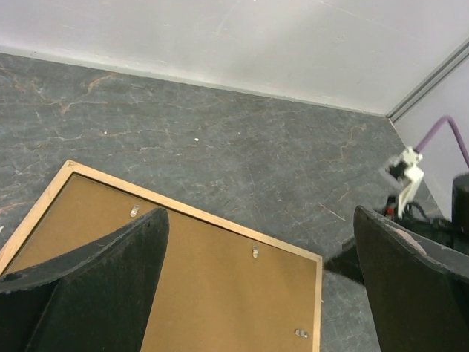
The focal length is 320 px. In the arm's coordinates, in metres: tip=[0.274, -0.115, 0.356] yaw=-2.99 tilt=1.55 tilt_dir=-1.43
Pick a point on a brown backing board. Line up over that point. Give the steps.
Brown backing board: pixel (236, 299)
Spot straight below the gripper: (145, 346)
Error right in the image: about 0.109 m
Error up in the image: about 0.066 m
Image right, in the arm's axes = (cos(yaw), sin(yaw)) = (cos(-2.99), sin(-2.99)) = (-0.989, -0.151)
Image up, in the arm's axes = (-sin(yaw), cos(yaw)) = (0.151, -0.989)
Move = error right * image right + error up * image up = 0.109 * (-0.989, -0.151) + 0.066 * (0.151, -0.989) = (-0.098, -0.082) m
Goal = tip + move = (0.274, -0.115) + (-0.098, -0.082) = (0.176, -0.197) m
Length of the move = sqrt((-0.098)^2 + (-0.082)^2) = 0.128 m
Lined up to begin with (within 0.02 m)? 0.128 >= 0.02, so no
